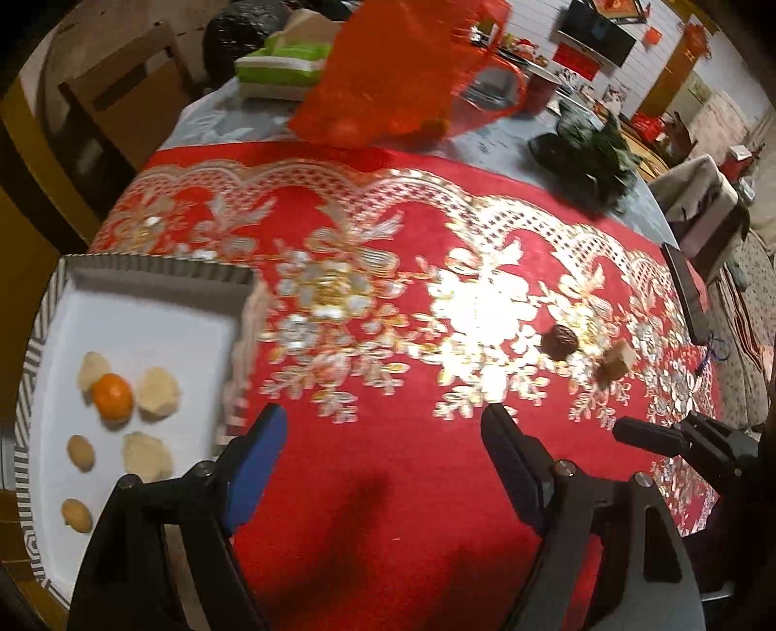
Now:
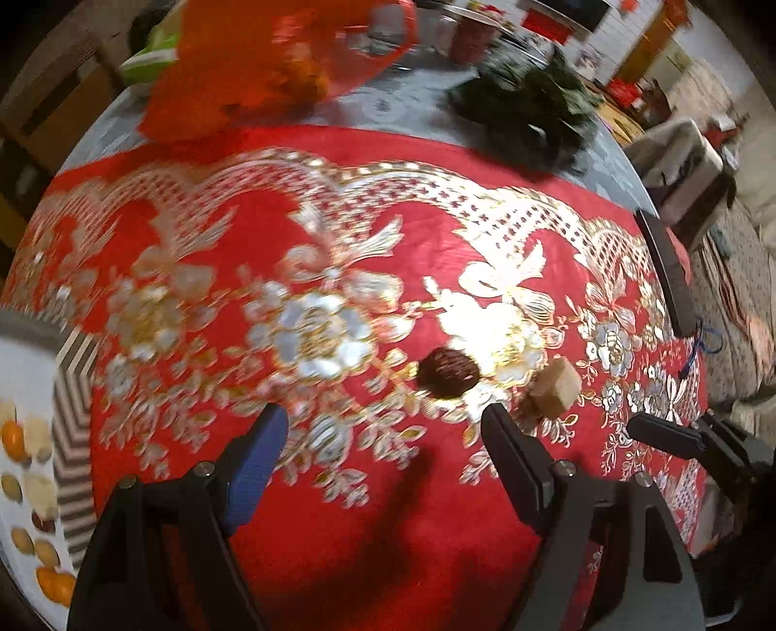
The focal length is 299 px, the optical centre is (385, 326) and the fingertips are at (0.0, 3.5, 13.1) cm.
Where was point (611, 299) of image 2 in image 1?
[646, 309]
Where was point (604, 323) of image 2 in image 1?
[642, 325]
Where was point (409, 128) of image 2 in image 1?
[507, 170]
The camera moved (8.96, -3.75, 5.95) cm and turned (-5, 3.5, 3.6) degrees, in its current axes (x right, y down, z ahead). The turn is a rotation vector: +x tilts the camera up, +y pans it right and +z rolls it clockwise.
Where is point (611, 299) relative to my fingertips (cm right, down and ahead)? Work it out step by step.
Same point in image 1: (646, 309)
Lens distortion: too large to triangulate
Depth: about 19.7 cm
Right of the camera: about 19.0 cm
Down from the camera: about -2.3 cm
Offset = (right, down, depth) - fingertips = (19.0, -2.3, 19.7) - (0.0, 3.5, 13.1) = (19.0, -5.8, 6.6) cm
Would closing now pinch that exact spot? no
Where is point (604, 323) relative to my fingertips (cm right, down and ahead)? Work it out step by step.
Same point in image 1: (642, 325)
Lens distortion: too large to triangulate
Depth: about 18.7 cm
Right of the camera: about 17.1 cm
Down from the camera: about -0.2 cm
Offset = (right, down, depth) - fingertips = (17.1, -0.2, 18.7) - (0.0, 3.5, 13.1) = (17.1, -3.7, 5.6) cm
Would closing now pinch that exact spot? no
